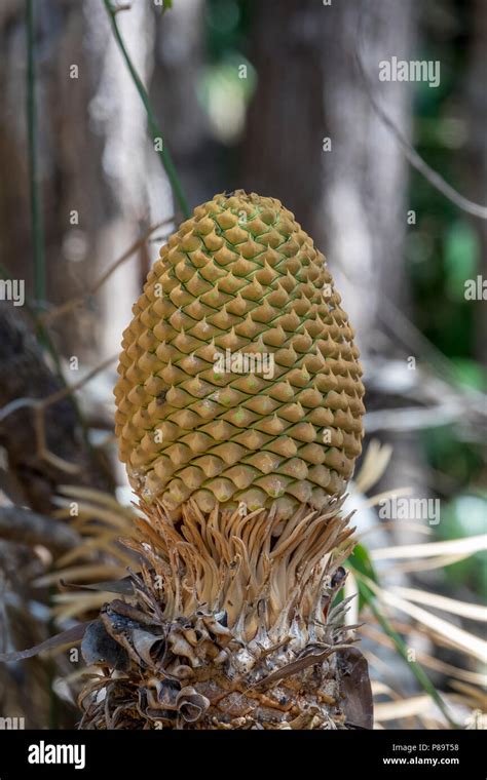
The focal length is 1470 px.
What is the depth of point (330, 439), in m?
1.679
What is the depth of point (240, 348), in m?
1.665
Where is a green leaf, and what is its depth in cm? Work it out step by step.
Pixel: (403, 650)
Endpoints: (356, 570), (456, 728)
Span in the image = sqrt((456 - 356)^2 + (728 - 570)^2) = 187 px
Actual span ≈ 26.1 cm
Distance from the camera = focal length * actual span / span in the image = 1470 * 26.1 / 187 = 205.2 cm
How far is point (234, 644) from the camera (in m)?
1.673
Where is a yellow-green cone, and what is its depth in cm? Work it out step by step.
Pixel: (238, 368)
Endpoints: (238, 193), (238, 504)
Span in the image = 504 - 193 = 311 px
Actual span ≈ 35.6 cm
Distance from the camera = focal length * actual span / span in the image = 1470 * 35.6 / 311 = 168.3 cm
